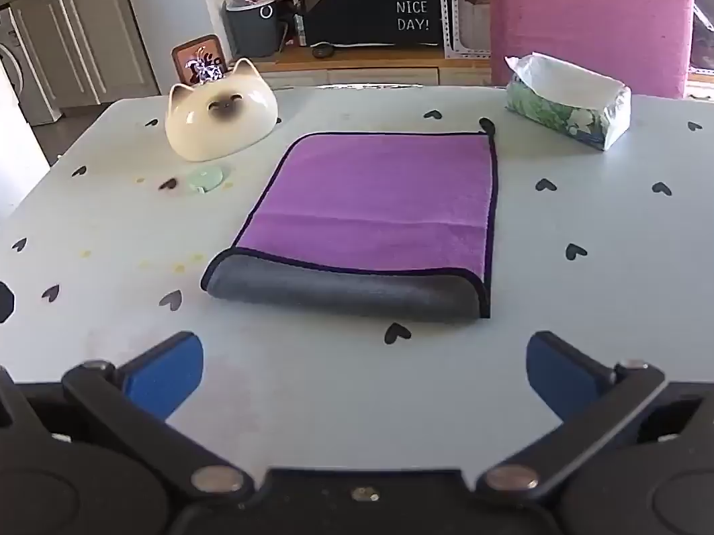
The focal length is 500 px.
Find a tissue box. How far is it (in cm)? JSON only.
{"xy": [568, 99], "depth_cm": 61.7}
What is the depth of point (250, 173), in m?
0.685
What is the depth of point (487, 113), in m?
0.730
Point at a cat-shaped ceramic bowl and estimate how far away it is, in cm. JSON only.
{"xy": [221, 117], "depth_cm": 68.7}
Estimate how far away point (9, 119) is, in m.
1.122
